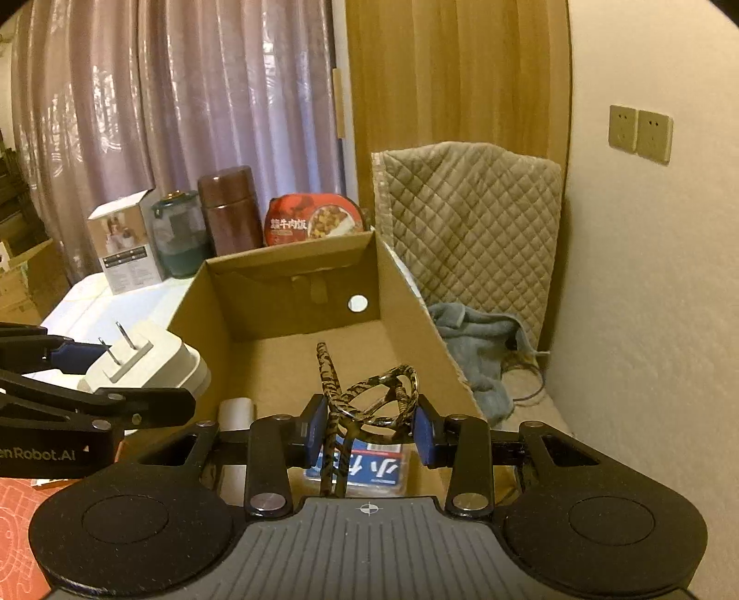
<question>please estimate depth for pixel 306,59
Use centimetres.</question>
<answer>113.9 centimetres</answer>
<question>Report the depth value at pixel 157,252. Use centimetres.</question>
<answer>61.3 centimetres</answer>
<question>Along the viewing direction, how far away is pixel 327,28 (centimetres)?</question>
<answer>101.9 centimetres</answer>
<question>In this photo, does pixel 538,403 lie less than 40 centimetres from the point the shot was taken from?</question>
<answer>no</answer>
